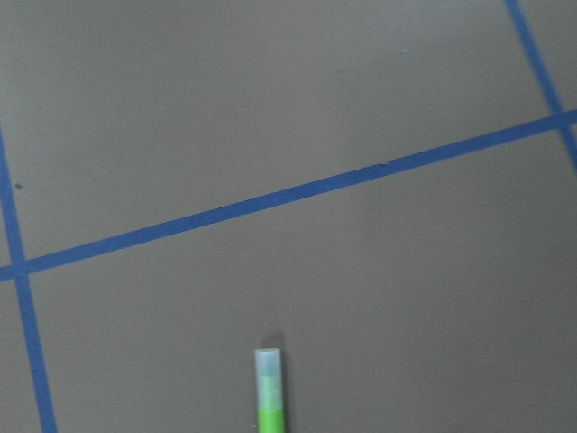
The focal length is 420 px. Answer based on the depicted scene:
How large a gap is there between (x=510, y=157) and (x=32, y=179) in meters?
0.348

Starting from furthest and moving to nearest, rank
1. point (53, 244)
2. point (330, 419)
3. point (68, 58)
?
point (68, 58) > point (53, 244) > point (330, 419)

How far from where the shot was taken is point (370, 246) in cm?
29.4

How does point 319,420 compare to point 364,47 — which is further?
point 364,47

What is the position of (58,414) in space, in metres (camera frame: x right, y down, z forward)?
(-0.155, 0.132, 0.280)

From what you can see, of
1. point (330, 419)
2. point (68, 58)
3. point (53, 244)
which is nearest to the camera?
point (330, 419)

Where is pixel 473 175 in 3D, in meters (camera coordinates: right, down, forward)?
(0.133, -0.031, 0.301)

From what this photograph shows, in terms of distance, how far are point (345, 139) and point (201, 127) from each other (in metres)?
0.107

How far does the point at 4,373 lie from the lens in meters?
0.285

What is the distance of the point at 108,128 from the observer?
31.1 centimetres

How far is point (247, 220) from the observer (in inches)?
11.74

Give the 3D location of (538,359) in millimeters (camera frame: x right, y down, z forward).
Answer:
(168, 95, 281)

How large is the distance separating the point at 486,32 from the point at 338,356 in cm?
26.5

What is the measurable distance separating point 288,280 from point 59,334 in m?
0.163

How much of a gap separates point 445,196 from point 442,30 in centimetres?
13.0

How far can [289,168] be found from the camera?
11.97 inches

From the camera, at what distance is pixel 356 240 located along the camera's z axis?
29.5 centimetres

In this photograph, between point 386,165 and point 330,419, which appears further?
point 386,165

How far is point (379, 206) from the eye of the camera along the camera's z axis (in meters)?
0.299

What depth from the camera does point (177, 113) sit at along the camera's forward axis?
0.312 meters

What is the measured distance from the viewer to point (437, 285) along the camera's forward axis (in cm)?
28.9

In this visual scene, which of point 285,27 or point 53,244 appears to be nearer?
point 53,244

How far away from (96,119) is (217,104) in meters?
0.091
